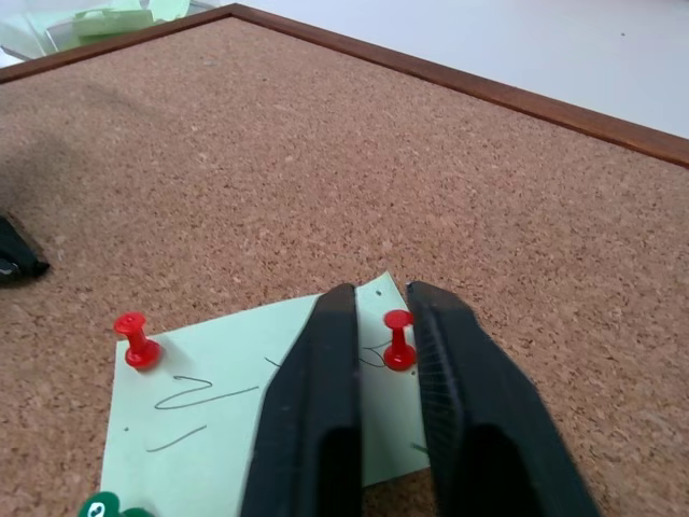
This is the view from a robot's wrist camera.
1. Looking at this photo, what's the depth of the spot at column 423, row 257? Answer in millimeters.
about 131 mm
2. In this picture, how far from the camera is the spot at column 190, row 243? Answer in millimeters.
about 138 mm
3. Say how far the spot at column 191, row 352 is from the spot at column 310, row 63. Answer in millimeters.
about 191 mm
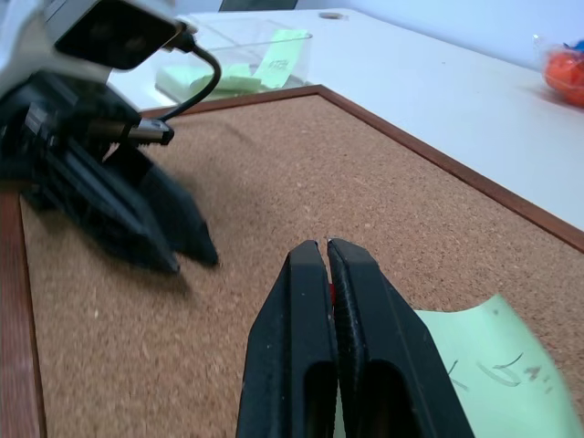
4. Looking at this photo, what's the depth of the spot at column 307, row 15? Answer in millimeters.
about 792 mm
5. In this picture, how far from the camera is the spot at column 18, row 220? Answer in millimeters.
about 181 mm
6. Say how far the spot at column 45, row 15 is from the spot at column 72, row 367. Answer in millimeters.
about 131 mm
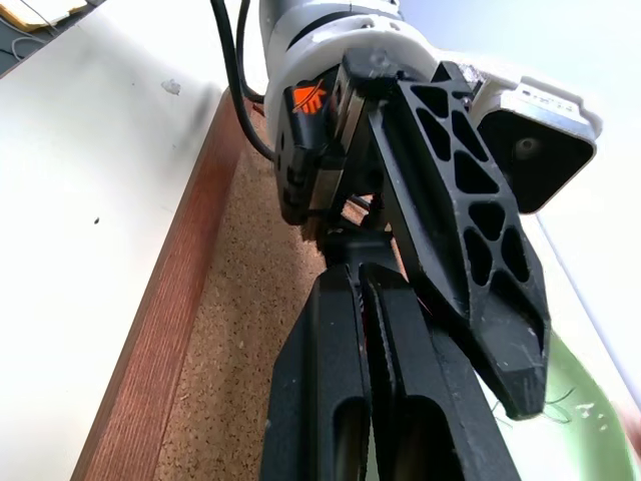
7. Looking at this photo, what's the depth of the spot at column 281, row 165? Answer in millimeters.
about 125 mm
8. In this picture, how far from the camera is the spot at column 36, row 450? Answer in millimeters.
about 99 mm
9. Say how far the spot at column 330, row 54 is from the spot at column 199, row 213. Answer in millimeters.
about 89 mm
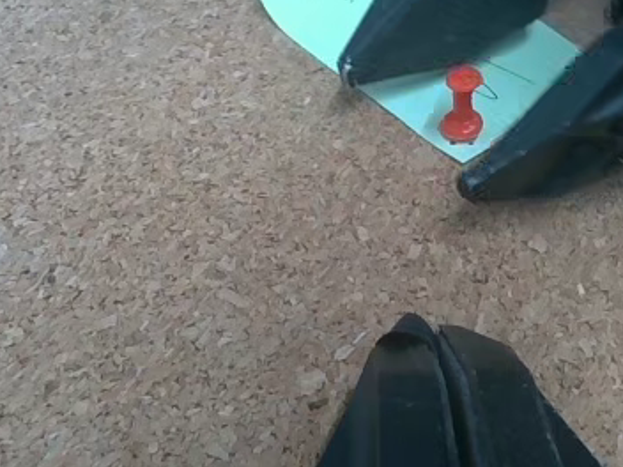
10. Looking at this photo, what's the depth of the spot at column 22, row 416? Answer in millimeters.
about 99 mm
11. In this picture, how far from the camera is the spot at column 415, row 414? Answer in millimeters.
about 73 mm
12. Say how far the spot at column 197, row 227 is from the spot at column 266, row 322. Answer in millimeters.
about 24 mm
